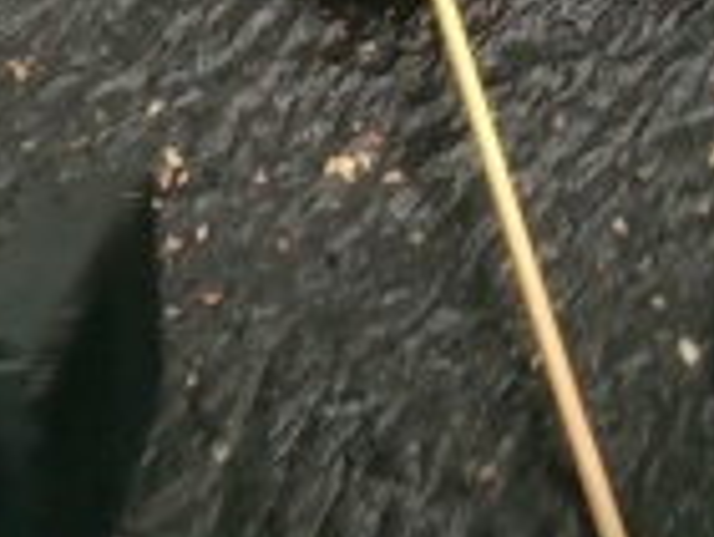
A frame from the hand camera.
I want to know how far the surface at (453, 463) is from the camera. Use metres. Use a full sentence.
The camera sees the surface at (453, 463) at a depth of 0.126 metres.
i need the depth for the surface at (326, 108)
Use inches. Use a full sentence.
The range from the camera to the surface at (326, 108) is 5.8 inches.
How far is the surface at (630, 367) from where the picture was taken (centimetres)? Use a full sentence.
In this image, the depth of the surface at (630, 367) is roughly 13.3 centimetres.
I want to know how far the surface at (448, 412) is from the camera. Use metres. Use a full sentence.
Seen from the camera, the surface at (448, 412) lies at a depth of 0.130 metres.
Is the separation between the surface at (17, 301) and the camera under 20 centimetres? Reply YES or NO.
YES
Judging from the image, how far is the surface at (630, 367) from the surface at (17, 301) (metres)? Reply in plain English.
Straight-line distance, the surface at (630, 367) to the surface at (17, 301): 0.081 metres.
